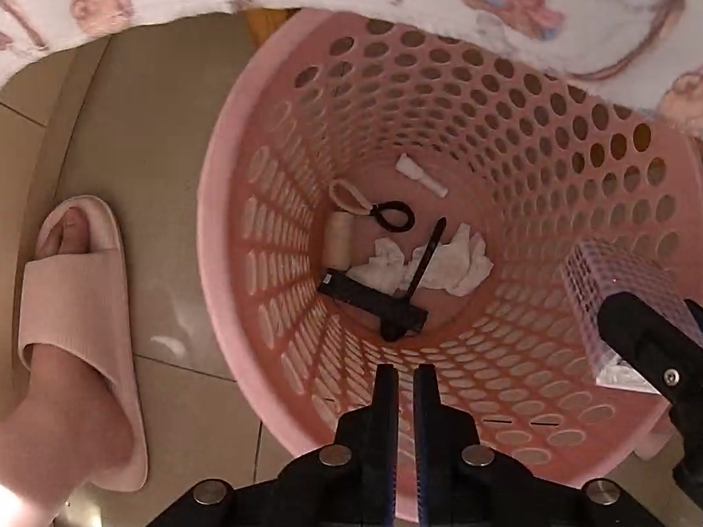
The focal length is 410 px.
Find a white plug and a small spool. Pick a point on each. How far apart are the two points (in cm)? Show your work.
White plug: pixel (419, 174), depth ≈ 34.4 cm
Small spool: pixel (340, 242), depth ≈ 32.9 cm
Offset in the image plane ≈ 8.9 cm
Depth offset = 34.4 - 32.9 = 1.5 cm
Distance = sqrt(offset in the image plane^2 + depth offset^2) = sqrt(8.9^2 + 1.5^2) = 9.0 cm
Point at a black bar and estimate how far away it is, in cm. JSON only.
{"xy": [374, 302], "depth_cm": 34.2}
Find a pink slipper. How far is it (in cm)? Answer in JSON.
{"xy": [77, 332], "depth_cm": 23.0}
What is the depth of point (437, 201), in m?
0.351
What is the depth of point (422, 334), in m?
0.356
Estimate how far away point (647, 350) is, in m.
0.105
